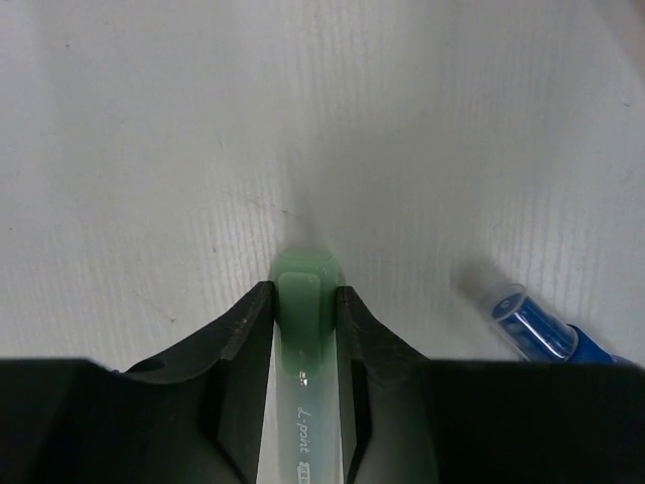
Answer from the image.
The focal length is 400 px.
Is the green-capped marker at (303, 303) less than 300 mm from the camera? yes
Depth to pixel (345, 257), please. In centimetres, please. 14.6 cm
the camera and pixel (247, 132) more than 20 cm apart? no
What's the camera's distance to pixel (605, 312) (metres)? 0.143 m
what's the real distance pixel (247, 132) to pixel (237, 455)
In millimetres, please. 101 mm
